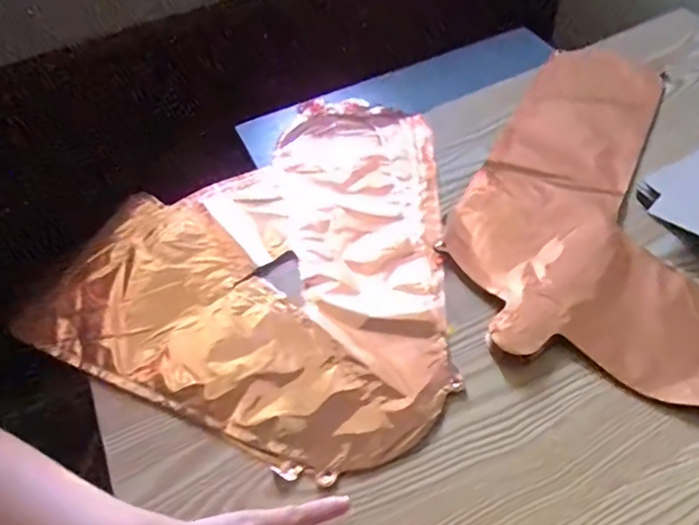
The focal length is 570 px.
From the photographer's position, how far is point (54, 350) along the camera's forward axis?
473mm

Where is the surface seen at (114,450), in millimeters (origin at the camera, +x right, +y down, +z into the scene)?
(-171, 136, 413)

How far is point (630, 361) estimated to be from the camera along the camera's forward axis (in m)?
0.420

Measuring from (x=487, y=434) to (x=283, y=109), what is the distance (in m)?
0.451

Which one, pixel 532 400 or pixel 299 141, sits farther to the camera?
pixel 299 141

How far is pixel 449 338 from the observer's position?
1.482 feet

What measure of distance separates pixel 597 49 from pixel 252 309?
48.8 centimetres

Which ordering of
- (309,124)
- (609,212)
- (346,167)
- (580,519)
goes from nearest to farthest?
(580,519), (609,212), (346,167), (309,124)

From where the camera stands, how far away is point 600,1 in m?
1.027

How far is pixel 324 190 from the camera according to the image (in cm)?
54.6

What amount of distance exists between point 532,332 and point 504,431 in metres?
0.080

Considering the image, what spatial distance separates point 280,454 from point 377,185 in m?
0.270

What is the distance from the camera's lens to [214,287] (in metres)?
0.491

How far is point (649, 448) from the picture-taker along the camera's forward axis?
38.5cm

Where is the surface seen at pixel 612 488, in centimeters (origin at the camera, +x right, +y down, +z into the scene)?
(17.0, 14.6, 37.2)

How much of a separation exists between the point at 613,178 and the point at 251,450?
1.345 feet

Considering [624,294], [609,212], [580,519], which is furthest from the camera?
[609,212]

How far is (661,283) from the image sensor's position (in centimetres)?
46.5

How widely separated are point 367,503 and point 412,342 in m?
0.125

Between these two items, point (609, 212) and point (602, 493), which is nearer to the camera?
point (602, 493)

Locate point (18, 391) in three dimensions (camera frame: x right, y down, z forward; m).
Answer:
(-0.251, 0.098, 0.432)

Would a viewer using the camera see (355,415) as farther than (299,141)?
No

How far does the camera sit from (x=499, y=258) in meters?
0.482
